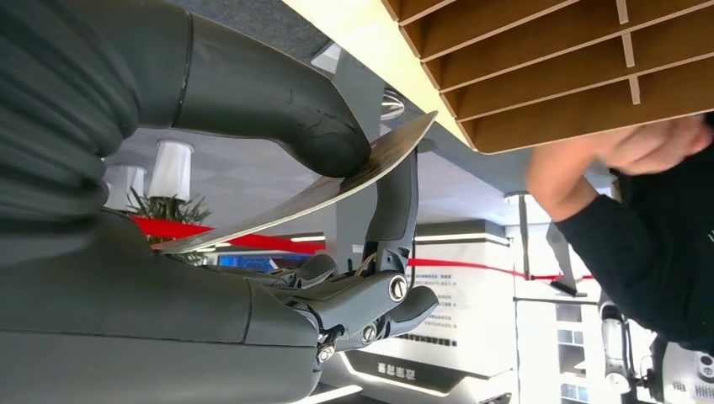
Q1. Guess how far pixel (387, 112) is from the lens. [centimeters] Digits only.
A1. 227

Q2. What depth does the camera see pixel (362, 110) at? [centimeters] Digits only.
A2. 158

Q3. Taking depth into account, what's the distance between pixel (387, 112) and pixel (362, 110)? [centimeters] Digits only.
A3. 74

